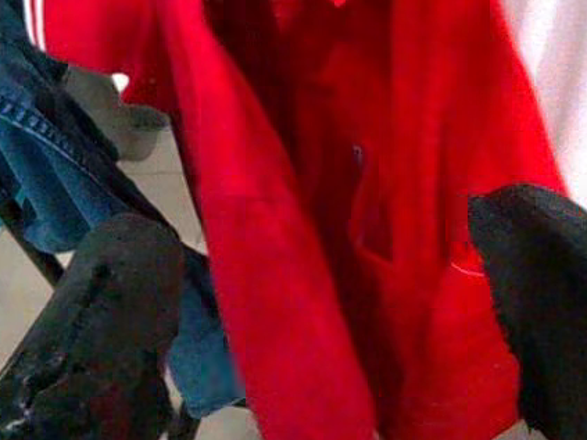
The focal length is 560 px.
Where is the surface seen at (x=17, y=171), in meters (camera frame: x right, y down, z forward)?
(-0.188, -0.033, 0.379)

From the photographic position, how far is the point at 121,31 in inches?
10.35

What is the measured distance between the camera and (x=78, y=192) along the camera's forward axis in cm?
36.7

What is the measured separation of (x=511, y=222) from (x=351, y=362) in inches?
8.15

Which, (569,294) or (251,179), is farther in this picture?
(251,179)

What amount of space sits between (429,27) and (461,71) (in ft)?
0.066

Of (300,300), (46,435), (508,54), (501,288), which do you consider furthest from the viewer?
(300,300)

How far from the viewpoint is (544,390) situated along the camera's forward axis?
3.16 inches

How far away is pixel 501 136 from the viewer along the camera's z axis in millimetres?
195

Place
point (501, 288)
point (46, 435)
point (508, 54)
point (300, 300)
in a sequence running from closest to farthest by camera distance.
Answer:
1. point (46, 435)
2. point (501, 288)
3. point (508, 54)
4. point (300, 300)

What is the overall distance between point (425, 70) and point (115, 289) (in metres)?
0.166

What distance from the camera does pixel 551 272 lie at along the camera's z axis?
3.06 inches

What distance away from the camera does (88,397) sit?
6.5 centimetres

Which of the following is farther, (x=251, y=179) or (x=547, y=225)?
(x=251, y=179)

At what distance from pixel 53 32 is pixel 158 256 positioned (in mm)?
211

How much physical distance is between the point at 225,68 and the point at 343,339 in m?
0.143

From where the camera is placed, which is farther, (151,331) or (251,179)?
(251,179)

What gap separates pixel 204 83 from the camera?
203mm

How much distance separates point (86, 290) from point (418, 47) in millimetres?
171

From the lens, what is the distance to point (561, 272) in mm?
75

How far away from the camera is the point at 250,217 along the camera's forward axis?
22.7 centimetres

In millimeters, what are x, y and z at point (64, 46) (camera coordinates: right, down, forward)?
(-109, -83, 262)

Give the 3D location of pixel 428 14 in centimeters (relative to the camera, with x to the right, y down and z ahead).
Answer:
(4.9, -7.4, 19.9)
